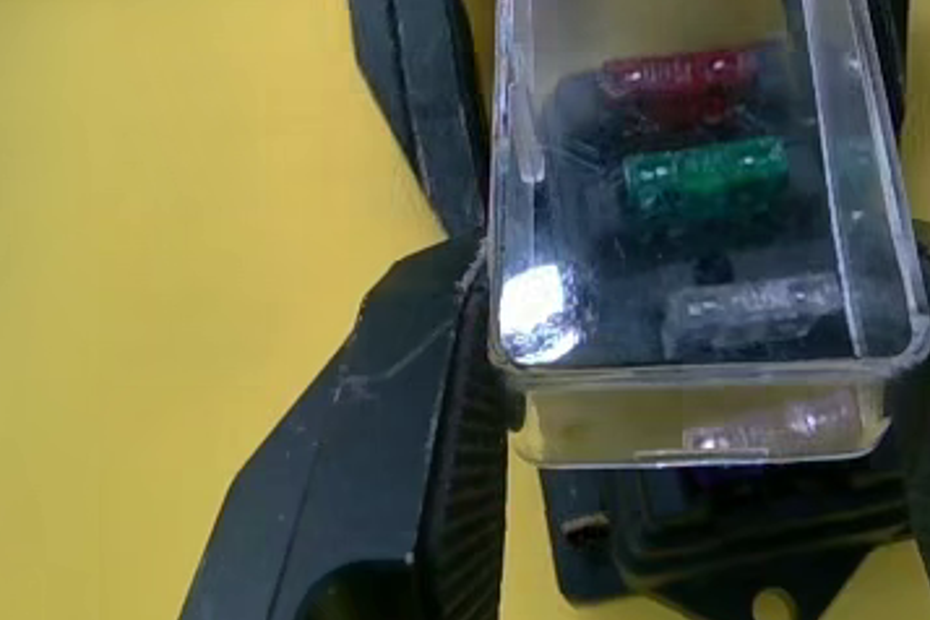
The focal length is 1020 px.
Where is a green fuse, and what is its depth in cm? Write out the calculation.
Position in the image: (730, 178)
Edges: (625, 194), (788, 172)
Span in pixels = √((788 - 625)² + (194 - 172)²) = 164 px
Real span ≈ 1.6 cm
Depth = focal length · real span / span in pixels = 1020 · 1.6 / 164 = 10.0 cm
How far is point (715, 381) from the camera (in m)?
0.081
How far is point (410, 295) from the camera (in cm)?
7.9
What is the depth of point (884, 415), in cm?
8.4
